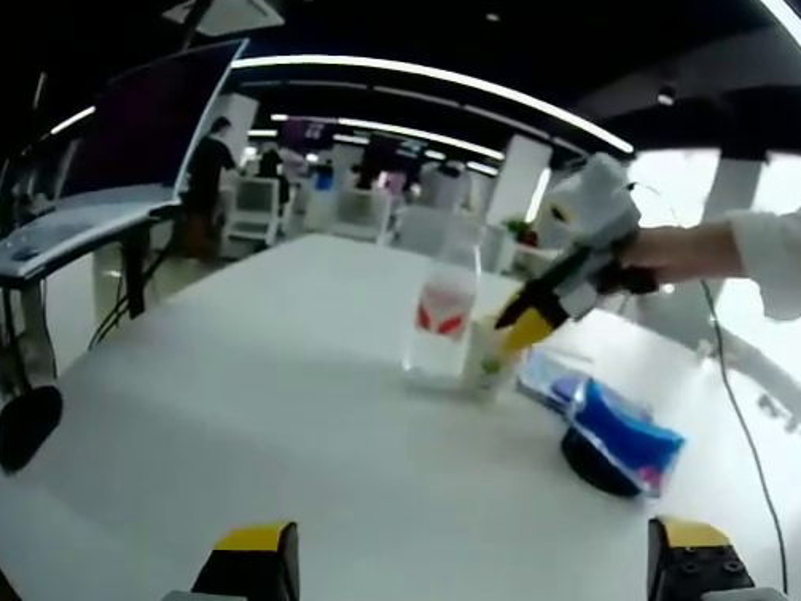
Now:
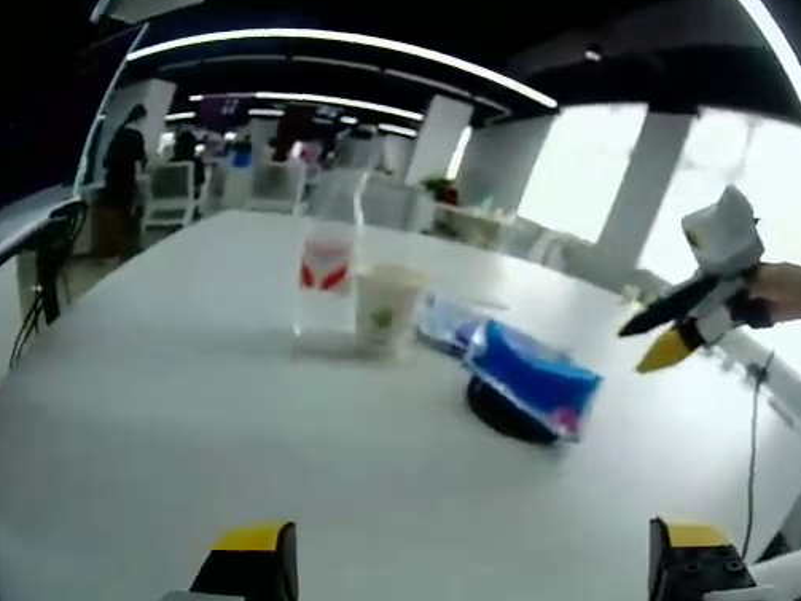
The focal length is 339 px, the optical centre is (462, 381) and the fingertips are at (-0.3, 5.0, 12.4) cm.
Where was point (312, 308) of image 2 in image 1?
[425, 349]
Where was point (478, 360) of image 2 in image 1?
[578, 417]
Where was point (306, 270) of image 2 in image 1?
[423, 313]
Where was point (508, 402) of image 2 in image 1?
[602, 457]
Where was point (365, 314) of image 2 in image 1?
[475, 361]
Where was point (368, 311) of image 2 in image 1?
[479, 358]
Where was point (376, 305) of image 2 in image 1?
[487, 353]
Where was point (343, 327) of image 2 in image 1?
[452, 370]
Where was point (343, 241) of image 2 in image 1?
[461, 290]
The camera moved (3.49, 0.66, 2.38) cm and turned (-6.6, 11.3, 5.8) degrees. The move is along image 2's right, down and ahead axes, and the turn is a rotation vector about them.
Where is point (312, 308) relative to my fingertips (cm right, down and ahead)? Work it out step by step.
In image 1: (425, 349)
Lens distortion: too large to triangulate
Depth by eye ≈ 29.5 cm
Right of the camera ≈ -14.3 cm
Down from the camera ≈ -6.9 cm
From the fingertips = (right, down, depth) - fingertips = (-14.3, -6.9, 29.5) - (-0.3, 5.0, 12.4) = (-14.0, -11.9, 17.1) cm
If I closed now, would that point be between the fingertips? no
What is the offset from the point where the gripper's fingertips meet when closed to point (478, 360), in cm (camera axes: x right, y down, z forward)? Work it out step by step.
In image 1: (578, 417)
Lens distortion: too large to triangulate
Depth by eye ≈ 31.5 cm
Right of the camera = (x - centre x) × depth / focal length = (478 - 462) × 31.5 / 339 = 1.5 cm
Down from the camera = (y - centre y) × depth / focal length = (360 - 381) × 31.5 / 339 = -2.0 cm
From the fingertips = (right, down, depth) - fingertips = (1.5, -2.0, 31.5) - (-0.3, 5.0, 12.4) = (1.8, -7.0, 19.1) cm
If I closed now, would that point be between the fingertips? no
